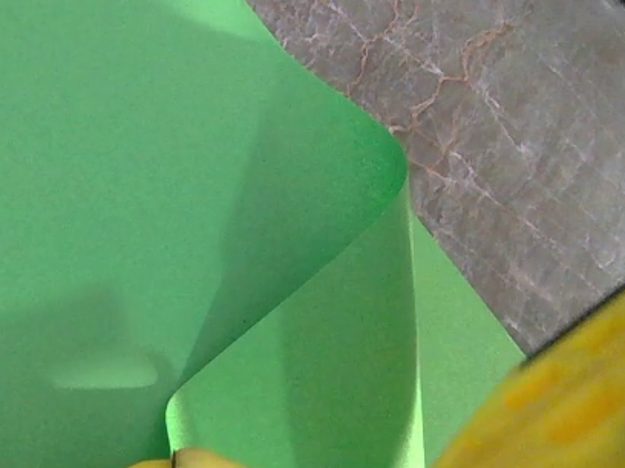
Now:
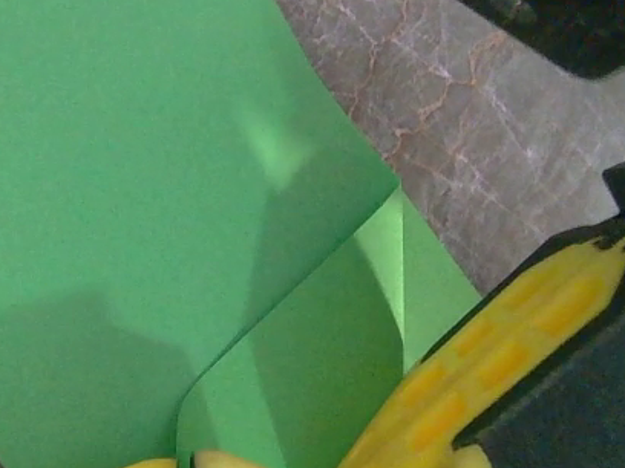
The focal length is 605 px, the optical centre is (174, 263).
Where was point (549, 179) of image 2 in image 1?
[543, 175]
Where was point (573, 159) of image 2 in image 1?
[567, 155]
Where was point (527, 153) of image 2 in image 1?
[521, 149]
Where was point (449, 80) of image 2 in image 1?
[441, 77]
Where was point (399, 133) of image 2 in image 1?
[391, 131]
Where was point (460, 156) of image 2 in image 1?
[453, 153]
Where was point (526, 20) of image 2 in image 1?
moved
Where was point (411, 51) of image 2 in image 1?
[403, 48]
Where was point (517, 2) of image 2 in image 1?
moved
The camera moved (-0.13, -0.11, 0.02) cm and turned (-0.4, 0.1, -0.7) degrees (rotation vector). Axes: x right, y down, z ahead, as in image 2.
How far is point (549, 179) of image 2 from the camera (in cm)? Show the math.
In image 1: (543, 175)
Lens distortion: small
Corrected for the turn = (543, 175) rotated by (0.4, -0.1, 0.7) degrees = (543, 175)
Parallax in x = 543 - 549 = -6 px, too small to triangulate
Depth ≈ 15.4 cm
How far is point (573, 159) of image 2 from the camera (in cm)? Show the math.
In image 1: (567, 155)
Lens distortion: small
Corrected for the turn = (567, 155) rotated by (0.4, -0.1, 0.7) degrees = (567, 156)
Parallax in x = 567 - 573 = -6 px, too small to triangulate
Depth ≈ 16.1 cm
